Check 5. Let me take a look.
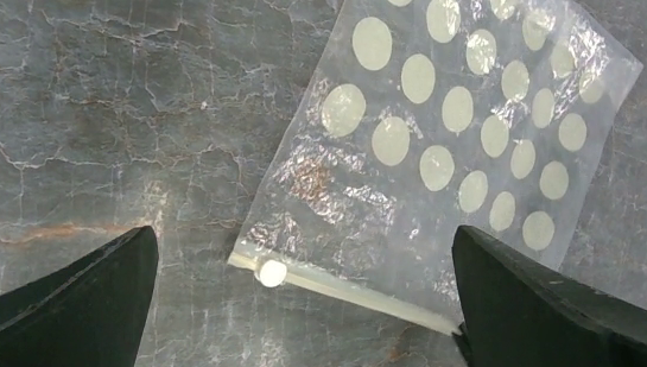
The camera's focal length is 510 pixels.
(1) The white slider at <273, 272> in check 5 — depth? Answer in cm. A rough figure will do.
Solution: 27 cm.
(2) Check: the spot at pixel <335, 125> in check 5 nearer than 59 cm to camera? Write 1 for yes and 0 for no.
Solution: 1
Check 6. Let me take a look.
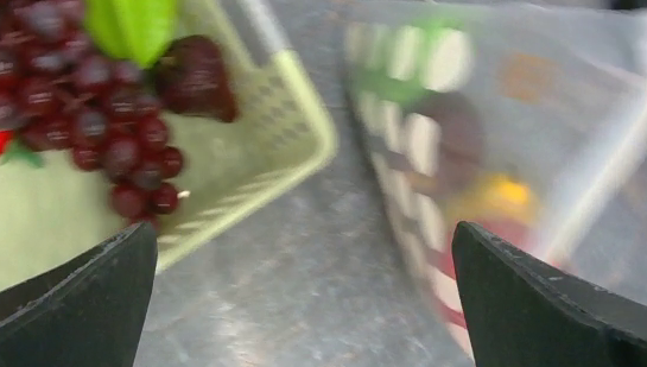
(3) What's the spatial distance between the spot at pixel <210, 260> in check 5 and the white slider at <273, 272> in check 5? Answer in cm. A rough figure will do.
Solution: 3 cm.
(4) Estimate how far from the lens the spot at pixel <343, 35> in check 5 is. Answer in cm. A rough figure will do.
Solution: 28 cm.
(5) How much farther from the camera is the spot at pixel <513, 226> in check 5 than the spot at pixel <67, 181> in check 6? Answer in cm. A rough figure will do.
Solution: 9 cm.
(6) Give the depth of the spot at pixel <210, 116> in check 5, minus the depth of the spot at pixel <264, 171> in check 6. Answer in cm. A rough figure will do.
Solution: -11 cm.
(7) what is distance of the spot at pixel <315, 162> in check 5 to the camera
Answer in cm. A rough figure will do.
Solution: 28 cm.
